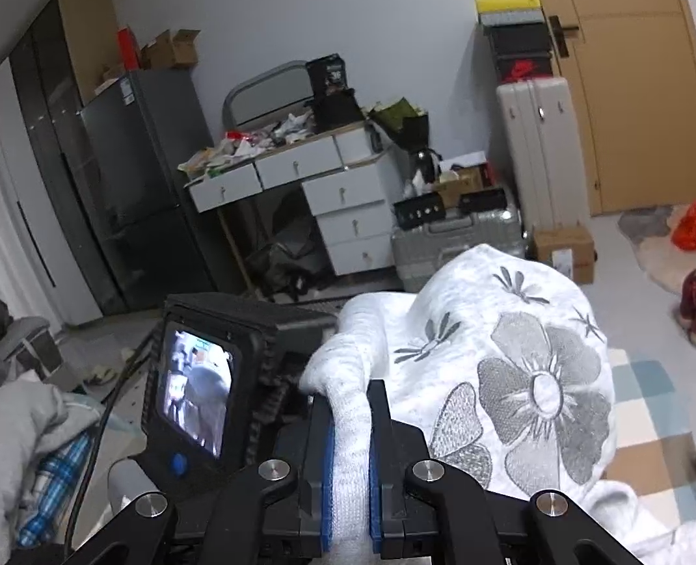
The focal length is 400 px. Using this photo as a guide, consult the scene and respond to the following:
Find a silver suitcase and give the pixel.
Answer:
(456, 244)

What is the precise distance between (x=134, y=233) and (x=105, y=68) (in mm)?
1015

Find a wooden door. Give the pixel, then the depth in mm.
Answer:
(619, 62), 1278 mm

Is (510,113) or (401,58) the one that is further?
(401,58)

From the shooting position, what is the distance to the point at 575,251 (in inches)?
46.88

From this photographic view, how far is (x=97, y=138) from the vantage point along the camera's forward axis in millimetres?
1719

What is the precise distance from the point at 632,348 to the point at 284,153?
1.39 m

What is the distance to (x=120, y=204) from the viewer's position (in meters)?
1.88

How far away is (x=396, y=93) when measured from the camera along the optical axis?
1.68 metres

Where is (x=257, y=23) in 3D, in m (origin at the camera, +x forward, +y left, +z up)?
(1.665, 0.449, 1.289)

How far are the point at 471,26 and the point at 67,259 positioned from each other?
8.830ft

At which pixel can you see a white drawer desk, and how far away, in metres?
[326,185], 1.549 metres

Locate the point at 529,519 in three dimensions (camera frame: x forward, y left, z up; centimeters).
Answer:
(6.1, -3.5, -4.5)

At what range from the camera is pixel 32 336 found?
1.28 meters

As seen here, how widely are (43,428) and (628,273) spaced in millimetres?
1607

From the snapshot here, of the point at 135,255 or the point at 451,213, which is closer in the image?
the point at 451,213

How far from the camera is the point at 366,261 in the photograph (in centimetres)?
165.0

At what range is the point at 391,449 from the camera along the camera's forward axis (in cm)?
8.6

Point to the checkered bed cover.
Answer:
(645, 459)

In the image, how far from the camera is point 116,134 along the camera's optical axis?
167.4cm

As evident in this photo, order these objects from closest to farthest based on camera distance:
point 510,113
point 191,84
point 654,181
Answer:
point 510,113
point 654,181
point 191,84
